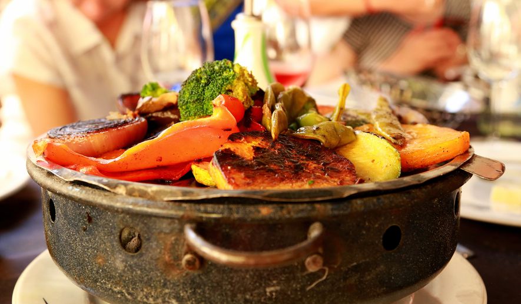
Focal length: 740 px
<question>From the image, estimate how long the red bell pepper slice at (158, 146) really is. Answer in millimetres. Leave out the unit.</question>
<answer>128</answer>
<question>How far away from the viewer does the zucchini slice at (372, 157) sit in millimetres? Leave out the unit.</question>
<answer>470</answer>
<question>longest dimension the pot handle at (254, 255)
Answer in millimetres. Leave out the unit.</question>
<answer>67</answer>
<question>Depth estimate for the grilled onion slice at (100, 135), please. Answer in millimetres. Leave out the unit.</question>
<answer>488</answer>
